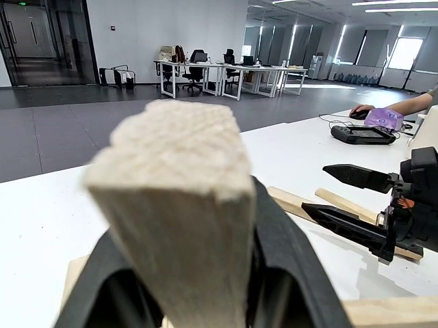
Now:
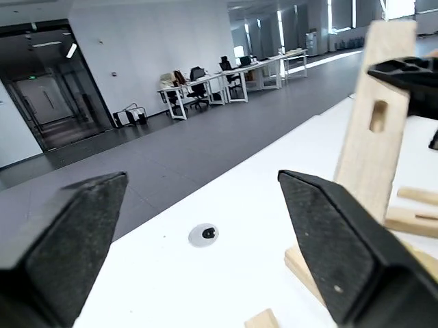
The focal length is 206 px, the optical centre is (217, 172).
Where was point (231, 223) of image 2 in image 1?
hidden
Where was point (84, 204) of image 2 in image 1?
on the gripper
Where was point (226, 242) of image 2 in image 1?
hidden
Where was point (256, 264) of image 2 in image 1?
hidden
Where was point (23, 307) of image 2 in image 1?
on the gripper
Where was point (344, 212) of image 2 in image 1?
on the gripper
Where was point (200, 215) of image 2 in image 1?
hidden
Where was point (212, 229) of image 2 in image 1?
hidden
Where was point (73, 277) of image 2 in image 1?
on the gripper
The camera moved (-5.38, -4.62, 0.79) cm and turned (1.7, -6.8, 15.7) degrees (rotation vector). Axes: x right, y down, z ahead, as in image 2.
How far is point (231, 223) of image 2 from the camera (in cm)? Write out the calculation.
In image 1: hidden, so can't triangulate
Depth ≈ 42.4 cm
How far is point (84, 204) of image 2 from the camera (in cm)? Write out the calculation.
In image 1: it moves with the camera, so can't triangulate
Depth ≈ 6.5 cm
